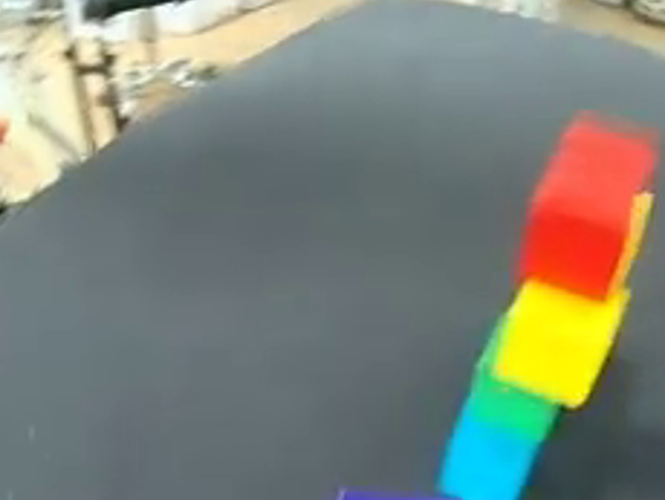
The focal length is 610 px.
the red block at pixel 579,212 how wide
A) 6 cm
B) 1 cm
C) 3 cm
C
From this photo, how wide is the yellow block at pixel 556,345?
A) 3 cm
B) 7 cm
A
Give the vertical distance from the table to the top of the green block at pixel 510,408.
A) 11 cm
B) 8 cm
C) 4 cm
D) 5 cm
D
